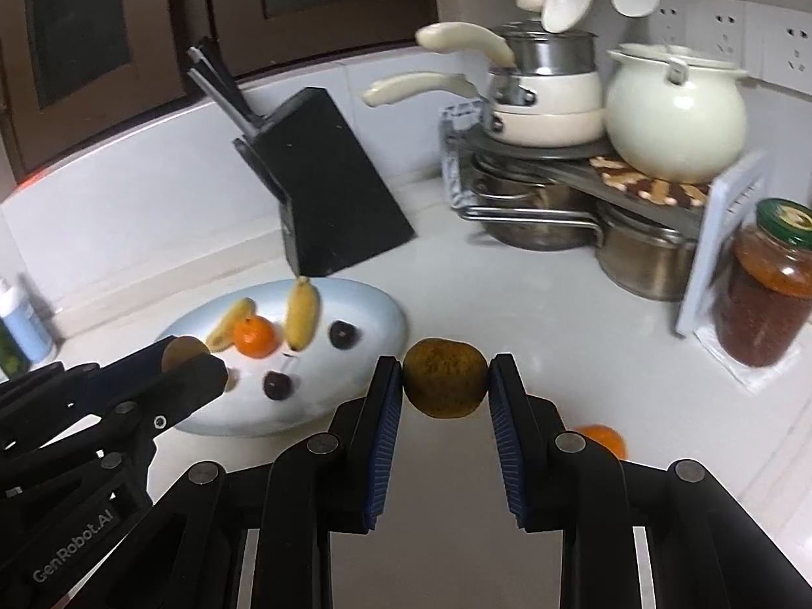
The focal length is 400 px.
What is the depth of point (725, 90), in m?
0.285
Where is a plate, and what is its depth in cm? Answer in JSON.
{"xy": [327, 376], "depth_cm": 36.2}
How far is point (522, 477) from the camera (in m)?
0.071
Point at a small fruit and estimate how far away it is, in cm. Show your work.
Pixel: (443, 376)
Endpoints: (445, 339), (445, 418)
Span in the image = 418 − 339 = 79 px
Actual span ≈ 2.4 cm
Depth = focal length × actual span ÷ span in the image = 400 × 2.4 ÷ 79 = 12.2 cm
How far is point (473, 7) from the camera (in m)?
0.534
